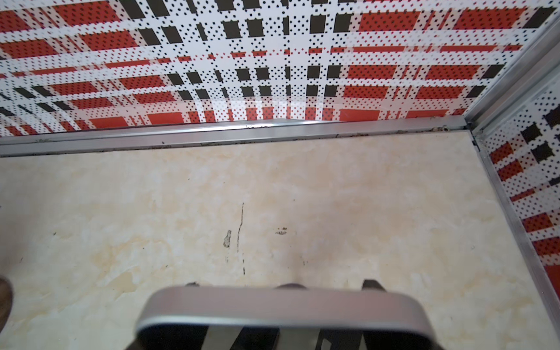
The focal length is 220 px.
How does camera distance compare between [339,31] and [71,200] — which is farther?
[71,200]

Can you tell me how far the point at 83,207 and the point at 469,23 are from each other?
0.582 metres

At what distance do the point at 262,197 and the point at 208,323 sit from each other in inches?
11.04

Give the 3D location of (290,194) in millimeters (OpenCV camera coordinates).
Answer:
(17, 27, 326)

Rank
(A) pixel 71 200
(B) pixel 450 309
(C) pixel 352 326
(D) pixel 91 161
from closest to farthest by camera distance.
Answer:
(C) pixel 352 326, (B) pixel 450 309, (A) pixel 71 200, (D) pixel 91 161

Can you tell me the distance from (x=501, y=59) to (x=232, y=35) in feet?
1.203

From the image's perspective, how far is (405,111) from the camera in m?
0.379

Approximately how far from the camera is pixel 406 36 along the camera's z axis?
283mm

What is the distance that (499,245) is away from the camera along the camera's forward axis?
27.8 centimetres

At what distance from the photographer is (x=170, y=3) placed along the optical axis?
0.255 m

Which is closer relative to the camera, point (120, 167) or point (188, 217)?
point (188, 217)

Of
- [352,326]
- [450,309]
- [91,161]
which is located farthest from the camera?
[91,161]

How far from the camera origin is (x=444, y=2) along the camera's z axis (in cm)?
24.9

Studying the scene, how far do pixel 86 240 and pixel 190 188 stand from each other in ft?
0.532

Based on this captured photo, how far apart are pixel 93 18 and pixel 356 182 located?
39.5 centimetres

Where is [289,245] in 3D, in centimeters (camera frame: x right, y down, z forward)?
(1.3, 8.9, 29.6)

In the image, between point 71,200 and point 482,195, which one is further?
point 71,200

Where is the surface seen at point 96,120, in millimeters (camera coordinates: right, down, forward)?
(-357, -98, 424)

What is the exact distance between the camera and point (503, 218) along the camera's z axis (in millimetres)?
292

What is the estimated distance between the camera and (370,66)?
12.71 inches

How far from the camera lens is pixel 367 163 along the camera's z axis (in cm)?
34.0

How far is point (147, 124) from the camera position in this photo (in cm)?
43.0

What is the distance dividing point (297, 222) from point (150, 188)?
23.7 centimetres
